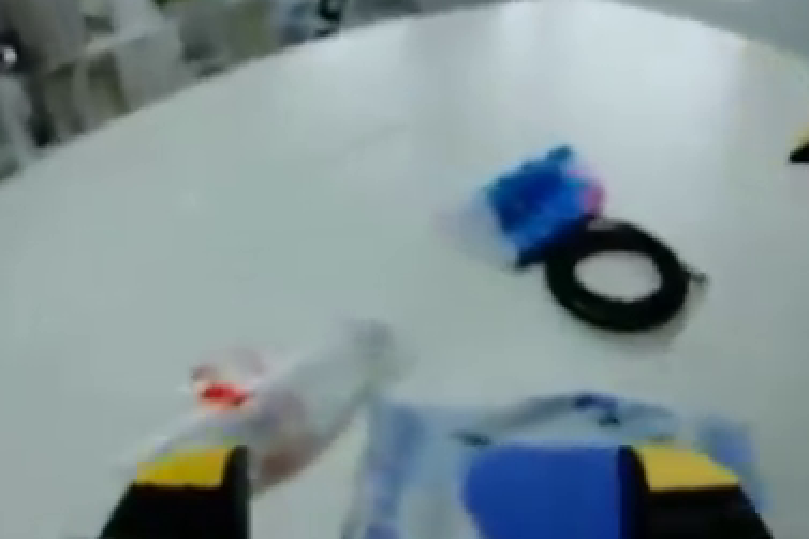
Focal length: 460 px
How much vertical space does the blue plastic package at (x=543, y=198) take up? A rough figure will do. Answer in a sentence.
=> The blue plastic package at (x=543, y=198) rises 38 mm from the table.
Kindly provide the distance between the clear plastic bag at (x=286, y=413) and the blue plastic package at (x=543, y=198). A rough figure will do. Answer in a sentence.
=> Going straight from the clear plastic bag at (x=286, y=413) to the blue plastic package at (x=543, y=198) covers 268 mm.
